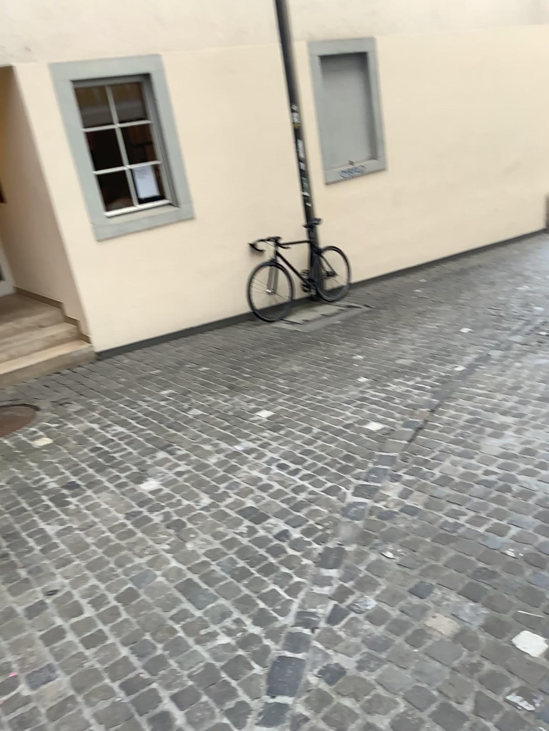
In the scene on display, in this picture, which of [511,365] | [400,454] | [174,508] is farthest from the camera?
[511,365]

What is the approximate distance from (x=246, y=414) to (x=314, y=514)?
1.41 meters

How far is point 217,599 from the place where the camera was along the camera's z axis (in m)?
2.39

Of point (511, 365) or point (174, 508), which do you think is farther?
point (511, 365)

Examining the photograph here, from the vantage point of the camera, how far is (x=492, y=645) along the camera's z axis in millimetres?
1958

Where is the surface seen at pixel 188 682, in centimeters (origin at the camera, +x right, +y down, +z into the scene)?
(-28, 107, 201)

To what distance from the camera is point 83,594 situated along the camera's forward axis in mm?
2512

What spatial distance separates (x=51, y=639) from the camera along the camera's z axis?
2279 millimetres

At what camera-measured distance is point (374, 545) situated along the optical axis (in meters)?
2.61

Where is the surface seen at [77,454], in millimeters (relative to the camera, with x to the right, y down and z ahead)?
(-1259, 621, 3906)

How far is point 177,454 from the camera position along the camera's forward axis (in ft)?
12.2

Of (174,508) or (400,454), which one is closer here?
(174,508)

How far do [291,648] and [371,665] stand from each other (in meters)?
0.29

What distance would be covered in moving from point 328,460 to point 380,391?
3.53 ft

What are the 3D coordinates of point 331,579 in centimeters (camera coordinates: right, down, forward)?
(23, 89, 243)

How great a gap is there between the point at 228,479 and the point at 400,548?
1116mm

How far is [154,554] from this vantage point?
2736 mm

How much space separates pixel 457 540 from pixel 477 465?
0.68 m

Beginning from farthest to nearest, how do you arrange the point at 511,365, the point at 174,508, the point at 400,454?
the point at 511,365 > the point at 400,454 > the point at 174,508

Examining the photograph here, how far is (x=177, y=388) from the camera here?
4.88 meters

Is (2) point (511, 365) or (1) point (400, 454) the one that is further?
(2) point (511, 365)

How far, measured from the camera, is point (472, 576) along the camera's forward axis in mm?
2303

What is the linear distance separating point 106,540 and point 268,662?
3.80 feet
